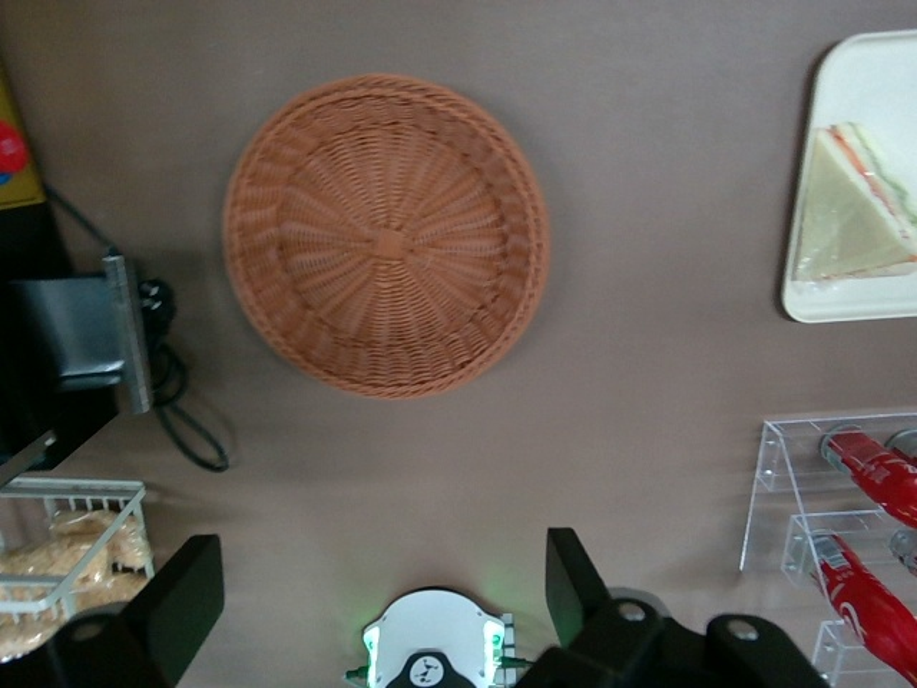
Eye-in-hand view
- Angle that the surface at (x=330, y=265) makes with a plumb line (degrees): 88
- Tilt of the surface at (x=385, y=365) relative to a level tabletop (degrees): 52
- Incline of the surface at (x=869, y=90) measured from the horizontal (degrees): 0
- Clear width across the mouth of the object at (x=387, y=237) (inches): 11
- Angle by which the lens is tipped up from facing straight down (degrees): 22
